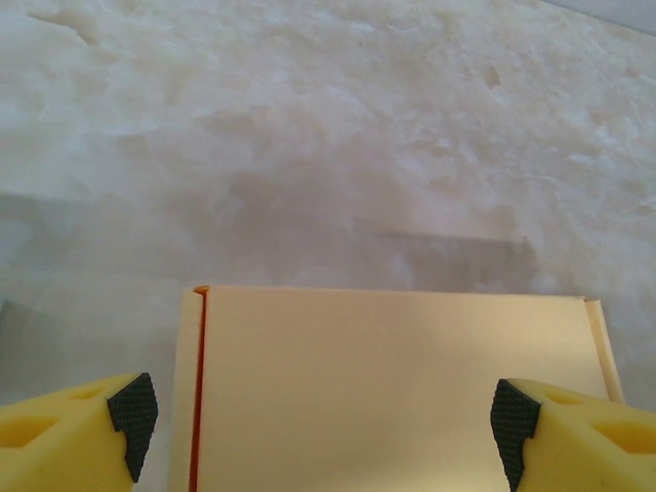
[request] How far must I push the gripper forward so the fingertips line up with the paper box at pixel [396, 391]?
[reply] 2.0 centimeters
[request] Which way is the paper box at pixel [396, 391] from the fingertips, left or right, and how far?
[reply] right by 2.1 centimeters
